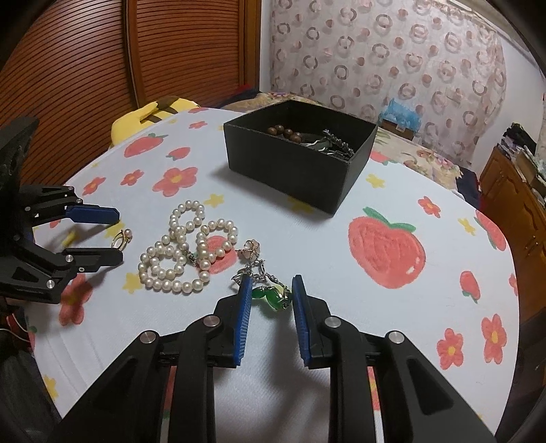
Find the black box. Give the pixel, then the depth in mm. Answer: column 300, row 160, 163 millimeters
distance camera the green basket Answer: not in view
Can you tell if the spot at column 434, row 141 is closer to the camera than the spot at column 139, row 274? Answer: no
